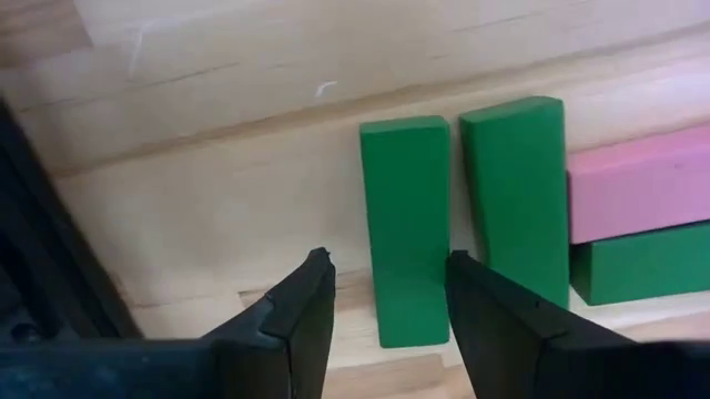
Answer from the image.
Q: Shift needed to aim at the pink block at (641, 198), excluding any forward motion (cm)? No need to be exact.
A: right 7, up 2
